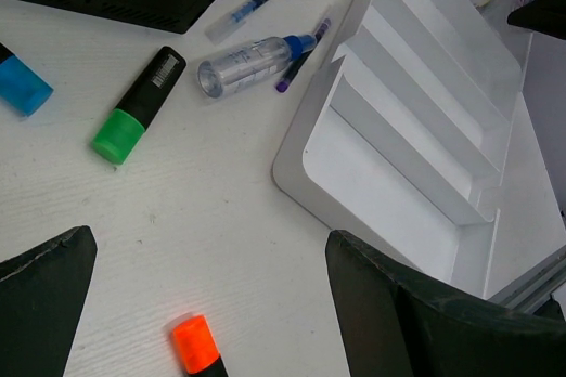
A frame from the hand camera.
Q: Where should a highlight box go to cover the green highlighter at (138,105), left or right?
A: left
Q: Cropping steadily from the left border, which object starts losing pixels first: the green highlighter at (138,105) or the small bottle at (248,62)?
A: the green highlighter
